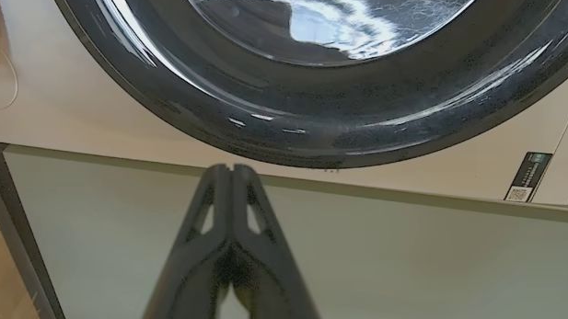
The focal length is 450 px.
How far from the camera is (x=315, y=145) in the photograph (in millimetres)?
440

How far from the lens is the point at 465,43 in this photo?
38.9 centimetres

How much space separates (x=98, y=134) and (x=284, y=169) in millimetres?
224

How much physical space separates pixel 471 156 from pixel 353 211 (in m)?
0.143

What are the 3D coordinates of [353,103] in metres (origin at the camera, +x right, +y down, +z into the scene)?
(0.063, -0.052, 0.423)

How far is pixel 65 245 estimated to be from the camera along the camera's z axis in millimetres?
674

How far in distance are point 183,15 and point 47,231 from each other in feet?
1.456

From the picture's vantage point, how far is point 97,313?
784 mm

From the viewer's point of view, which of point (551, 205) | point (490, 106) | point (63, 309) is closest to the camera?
point (490, 106)

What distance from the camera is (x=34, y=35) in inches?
17.53

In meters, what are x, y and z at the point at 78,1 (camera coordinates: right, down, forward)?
(-0.183, -0.141, 0.374)

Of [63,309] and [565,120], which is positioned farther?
[63,309]

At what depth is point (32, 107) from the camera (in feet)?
1.664

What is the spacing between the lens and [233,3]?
398 mm

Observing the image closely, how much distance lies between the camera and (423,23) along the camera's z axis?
0.395m

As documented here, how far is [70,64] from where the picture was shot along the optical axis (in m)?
0.463

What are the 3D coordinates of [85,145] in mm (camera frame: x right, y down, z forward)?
(-245, -15, 535)

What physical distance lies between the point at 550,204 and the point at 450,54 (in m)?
0.214

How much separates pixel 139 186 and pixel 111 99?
13.0cm

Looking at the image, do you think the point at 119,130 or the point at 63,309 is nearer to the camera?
the point at 119,130

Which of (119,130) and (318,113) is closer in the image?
(318,113)

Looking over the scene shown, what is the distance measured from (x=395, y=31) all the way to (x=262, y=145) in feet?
0.527

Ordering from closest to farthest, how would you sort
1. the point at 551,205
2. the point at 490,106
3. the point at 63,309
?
the point at 490,106 → the point at 551,205 → the point at 63,309
